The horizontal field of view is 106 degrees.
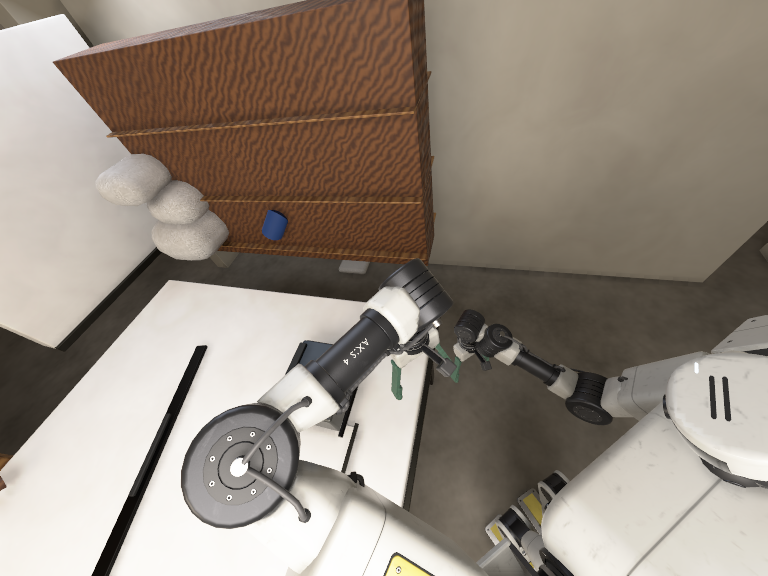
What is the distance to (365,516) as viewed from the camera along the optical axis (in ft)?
0.907

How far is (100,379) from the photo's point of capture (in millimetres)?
1405

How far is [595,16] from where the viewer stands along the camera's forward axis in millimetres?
1146

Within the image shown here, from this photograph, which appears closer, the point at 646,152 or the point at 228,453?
the point at 228,453

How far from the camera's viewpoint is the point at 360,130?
1136 mm

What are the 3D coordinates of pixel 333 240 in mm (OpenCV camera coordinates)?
(-293, -275, 1682)

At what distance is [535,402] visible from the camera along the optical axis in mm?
1688

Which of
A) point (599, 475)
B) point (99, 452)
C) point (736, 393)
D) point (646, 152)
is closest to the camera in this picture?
point (736, 393)

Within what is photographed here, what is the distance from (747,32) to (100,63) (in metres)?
2.518

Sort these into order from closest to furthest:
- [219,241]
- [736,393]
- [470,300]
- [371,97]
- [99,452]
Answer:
[736,393] → [371,97] → [99,452] → [219,241] → [470,300]

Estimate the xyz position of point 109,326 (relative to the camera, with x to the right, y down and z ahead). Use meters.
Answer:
(-2.537, 0.356, 2.682)

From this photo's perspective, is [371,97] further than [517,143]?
No

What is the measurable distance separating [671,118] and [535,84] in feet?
2.089

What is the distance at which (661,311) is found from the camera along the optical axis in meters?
1.899

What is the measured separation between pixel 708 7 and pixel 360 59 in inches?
51.08

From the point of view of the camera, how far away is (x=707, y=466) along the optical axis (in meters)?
0.314

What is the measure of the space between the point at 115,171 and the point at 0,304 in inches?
30.46

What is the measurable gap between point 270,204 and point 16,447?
2602 mm

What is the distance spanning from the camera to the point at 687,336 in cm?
177.5

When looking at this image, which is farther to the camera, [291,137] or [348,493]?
[291,137]

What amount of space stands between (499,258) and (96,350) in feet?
11.464

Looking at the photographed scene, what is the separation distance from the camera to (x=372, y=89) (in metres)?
1.012

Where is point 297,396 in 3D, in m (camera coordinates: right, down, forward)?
(-0.092, 0.115, 0.308)
